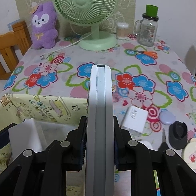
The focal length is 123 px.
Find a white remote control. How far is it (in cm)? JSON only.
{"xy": [99, 104], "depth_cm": 9.9}
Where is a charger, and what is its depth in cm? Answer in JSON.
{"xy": [23, 138], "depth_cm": 10.4}
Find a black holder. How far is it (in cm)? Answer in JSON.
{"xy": [178, 135], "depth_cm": 21.9}
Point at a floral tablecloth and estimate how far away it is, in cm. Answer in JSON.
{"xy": [79, 58], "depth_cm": 44.3}
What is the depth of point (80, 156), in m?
0.072
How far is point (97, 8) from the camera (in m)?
0.315
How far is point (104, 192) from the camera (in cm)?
5.9
